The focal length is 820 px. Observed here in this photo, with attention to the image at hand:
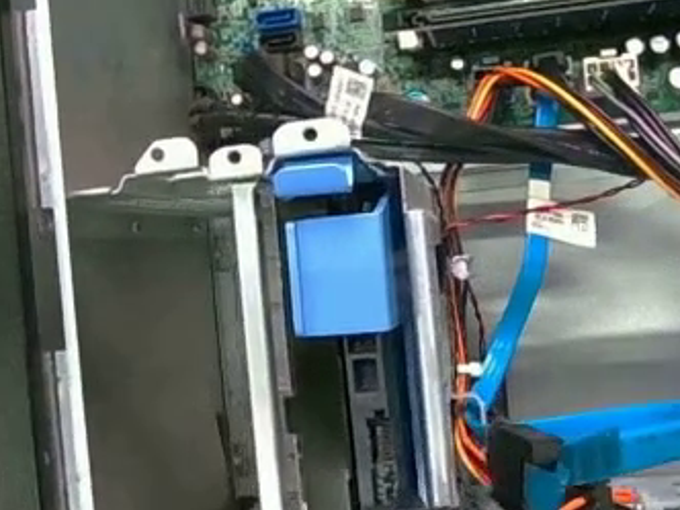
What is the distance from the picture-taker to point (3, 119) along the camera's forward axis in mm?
177

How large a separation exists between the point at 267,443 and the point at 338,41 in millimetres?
185

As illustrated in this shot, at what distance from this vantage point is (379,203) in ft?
0.613

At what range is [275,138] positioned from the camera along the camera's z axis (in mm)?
181

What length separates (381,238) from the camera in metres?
0.179

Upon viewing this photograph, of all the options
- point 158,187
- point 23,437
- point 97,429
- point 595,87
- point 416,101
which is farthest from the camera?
point 595,87

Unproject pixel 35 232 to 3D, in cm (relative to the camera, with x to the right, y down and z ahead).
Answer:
(-6.7, -0.5, 18.2)

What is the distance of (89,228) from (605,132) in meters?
0.159

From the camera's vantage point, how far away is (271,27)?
1.046 ft

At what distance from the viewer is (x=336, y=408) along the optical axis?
186 mm

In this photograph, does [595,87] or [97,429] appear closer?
[97,429]

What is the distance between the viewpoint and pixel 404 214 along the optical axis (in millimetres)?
188

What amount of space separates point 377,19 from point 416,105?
86mm

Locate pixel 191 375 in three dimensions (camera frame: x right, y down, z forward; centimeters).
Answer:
(-5.5, 4.5, 30.7)

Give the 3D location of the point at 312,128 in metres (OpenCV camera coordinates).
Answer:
(-0.006, -0.028, 0.181)

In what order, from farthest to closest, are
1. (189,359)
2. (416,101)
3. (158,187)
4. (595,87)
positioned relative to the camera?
(189,359)
(595,87)
(416,101)
(158,187)

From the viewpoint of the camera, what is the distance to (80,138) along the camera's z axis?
8.35 inches

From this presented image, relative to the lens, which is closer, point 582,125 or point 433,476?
point 433,476

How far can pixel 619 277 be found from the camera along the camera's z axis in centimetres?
32.2

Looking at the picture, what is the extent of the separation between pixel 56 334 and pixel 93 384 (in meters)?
0.049

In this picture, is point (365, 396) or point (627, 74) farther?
point (627, 74)

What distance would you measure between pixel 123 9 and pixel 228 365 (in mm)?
154

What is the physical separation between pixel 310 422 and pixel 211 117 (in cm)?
14.2
